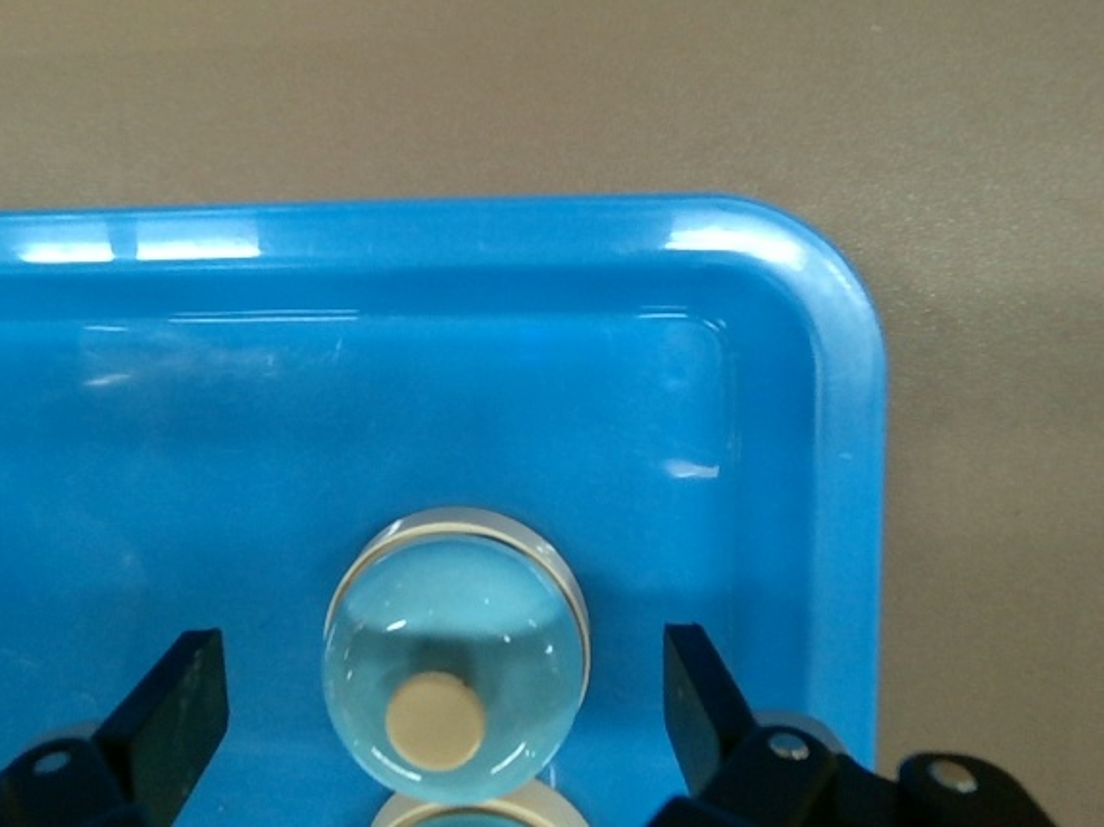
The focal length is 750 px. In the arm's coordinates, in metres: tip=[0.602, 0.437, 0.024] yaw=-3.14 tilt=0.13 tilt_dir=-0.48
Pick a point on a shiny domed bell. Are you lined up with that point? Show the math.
Shiny domed bell: at (458, 654)
Where the gripper would land: (443, 639)
Gap right in the picture ~ 0.005 m
Gap up in the picture ~ 0.002 m
Picture right, in the arm's axes = (cos(yaw), sin(yaw)) = (cos(-3.14), sin(-3.14)) = (-1.000, -0.002)
Picture up, in the arm's axes = (-sin(yaw), cos(yaw)) = (0.002, -1.000)
Move = gap right * picture right + gap up * picture up = 0.005 * (-1.000, -0.002) + 0.002 * (0.002, -1.000) = (-0.005, -0.002) m
Target = tip + move = (0.602, 0.437) + (-0.005, -0.002) = (0.597, 0.435) m
Length of the move = sqrt((-0.005)**2 + (-0.002)**2) = 0.005 m
Lined up (within 0.02 m)? 0.005 < 0.02, so yes
